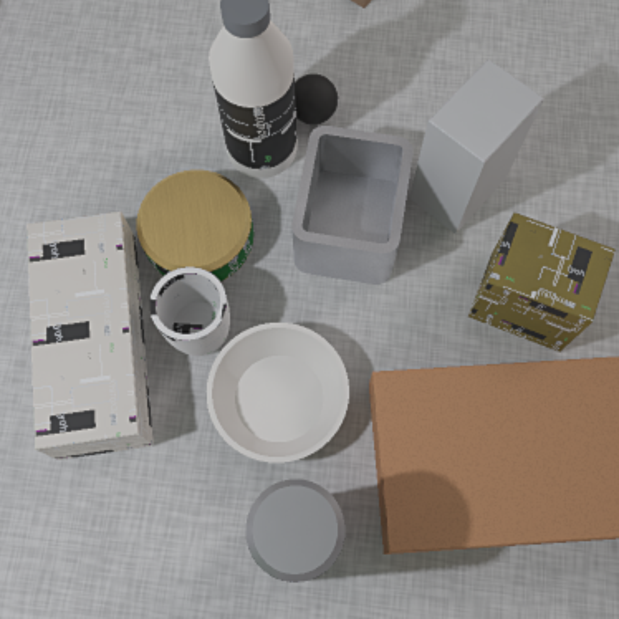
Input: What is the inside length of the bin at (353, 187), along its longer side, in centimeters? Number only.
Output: 8
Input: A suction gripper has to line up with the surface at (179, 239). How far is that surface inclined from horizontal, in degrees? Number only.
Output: 0
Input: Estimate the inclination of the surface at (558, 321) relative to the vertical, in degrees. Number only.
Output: 0
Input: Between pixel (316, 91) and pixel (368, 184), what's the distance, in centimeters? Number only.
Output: 8
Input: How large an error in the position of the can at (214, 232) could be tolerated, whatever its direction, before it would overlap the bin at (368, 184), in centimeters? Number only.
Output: 3
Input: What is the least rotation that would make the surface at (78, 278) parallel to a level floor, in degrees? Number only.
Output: 0
